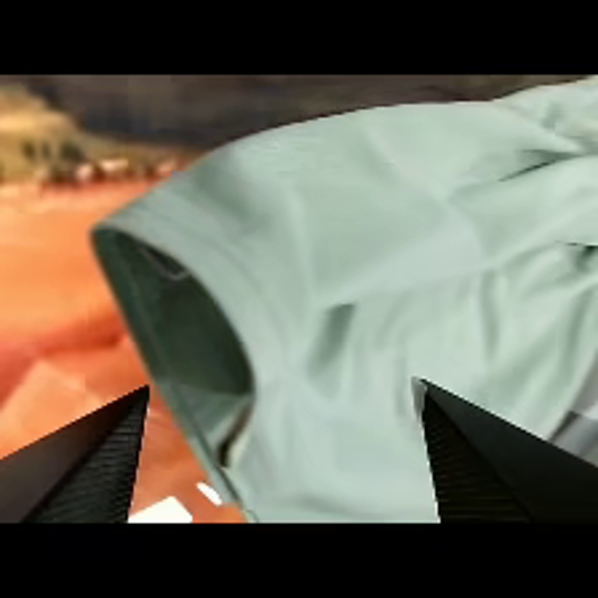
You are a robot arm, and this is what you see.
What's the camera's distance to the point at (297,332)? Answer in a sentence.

The point at (297,332) appears at a camera distance of 273 millimetres.

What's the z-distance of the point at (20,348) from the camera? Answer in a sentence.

The depth at the point at (20,348) is 220 millimetres.

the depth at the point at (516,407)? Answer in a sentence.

Along the camera's viewing axis, the point at (516,407) is 453 millimetres out.

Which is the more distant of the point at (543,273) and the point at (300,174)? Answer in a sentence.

When the point at (543,273) and the point at (300,174) are compared by camera distance, the farther is the point at (543,273).

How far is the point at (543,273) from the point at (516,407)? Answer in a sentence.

The actual distance between the point at (543,273) and the point at (516,407) is close to 96 millimetres.

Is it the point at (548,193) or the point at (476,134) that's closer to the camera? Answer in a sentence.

Between the point at (548,193) and the point at (476,134), the lens is nearest to the point at (476,134).

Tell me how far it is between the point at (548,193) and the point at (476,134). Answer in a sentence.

The distance separating the point at (548,193) and the point at (476,134) is roughly 89 millimetres.

